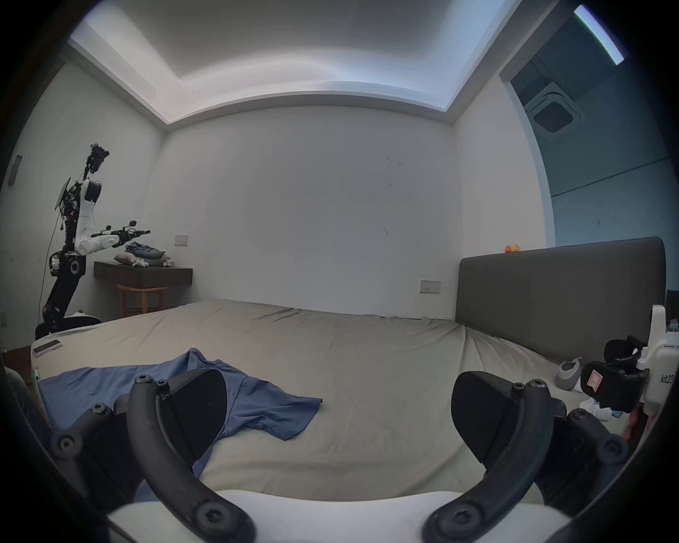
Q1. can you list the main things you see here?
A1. there's a bed with a blue garment on it, a grey headboard, a robot arm on the left, a shelf with a stool, and black gripper jaws up front.

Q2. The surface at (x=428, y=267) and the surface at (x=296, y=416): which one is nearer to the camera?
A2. surface at (x=296, y=416)

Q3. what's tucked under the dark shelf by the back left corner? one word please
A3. stool

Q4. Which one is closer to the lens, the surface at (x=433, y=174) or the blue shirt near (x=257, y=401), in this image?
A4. blue shirt near (x=257, y=401)

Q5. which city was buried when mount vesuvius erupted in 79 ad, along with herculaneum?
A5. pompeii

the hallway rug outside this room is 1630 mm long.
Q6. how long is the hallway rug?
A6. the hallway rug is 1630 mm long.

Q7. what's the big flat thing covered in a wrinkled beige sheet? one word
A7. bed

